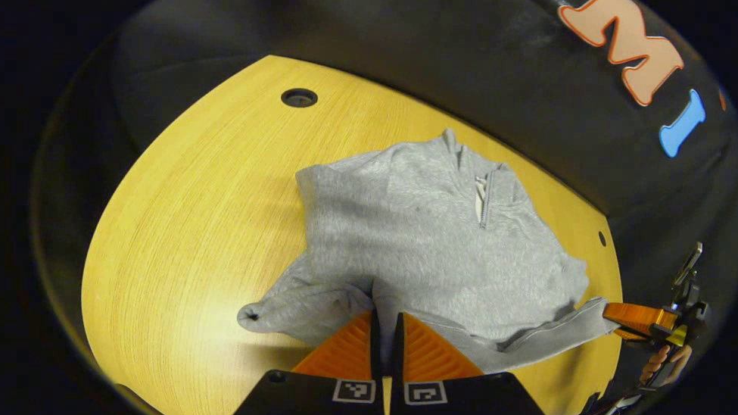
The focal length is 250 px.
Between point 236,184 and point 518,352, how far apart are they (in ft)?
1.18

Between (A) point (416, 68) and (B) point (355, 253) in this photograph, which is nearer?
(B) point (355, 253)

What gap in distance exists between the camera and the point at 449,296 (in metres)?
0.21

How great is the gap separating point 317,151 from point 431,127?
0.21 metres

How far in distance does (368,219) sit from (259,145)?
0.17 metres

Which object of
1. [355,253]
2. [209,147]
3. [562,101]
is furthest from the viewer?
[562,101]

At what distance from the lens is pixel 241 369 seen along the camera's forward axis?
0.460 feet

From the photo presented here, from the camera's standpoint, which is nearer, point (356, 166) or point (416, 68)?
point (356, 166)

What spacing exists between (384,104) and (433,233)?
265 millimetres

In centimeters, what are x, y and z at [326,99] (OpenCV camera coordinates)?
(-6.9, -19.0, 34.0)

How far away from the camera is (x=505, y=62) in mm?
273

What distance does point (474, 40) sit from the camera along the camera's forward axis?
0.26 meters

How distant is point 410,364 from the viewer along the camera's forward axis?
0.08 meters

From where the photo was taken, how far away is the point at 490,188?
1.031 feet

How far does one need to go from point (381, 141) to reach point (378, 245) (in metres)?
0.18

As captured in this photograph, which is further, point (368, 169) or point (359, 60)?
point (359, 60)

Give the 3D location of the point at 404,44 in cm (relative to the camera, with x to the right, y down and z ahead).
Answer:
(4.7, -28.9, 29.4)

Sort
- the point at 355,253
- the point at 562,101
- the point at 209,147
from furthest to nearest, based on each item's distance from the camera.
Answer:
the point at 562,101 > the point at 209,147 > the point at 355,253

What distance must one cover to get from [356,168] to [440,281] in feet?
0.52

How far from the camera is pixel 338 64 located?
345 mm

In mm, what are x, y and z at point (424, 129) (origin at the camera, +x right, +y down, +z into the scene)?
(89, -148, 374)

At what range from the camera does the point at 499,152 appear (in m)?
0.42

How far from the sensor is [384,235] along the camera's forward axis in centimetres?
22.4
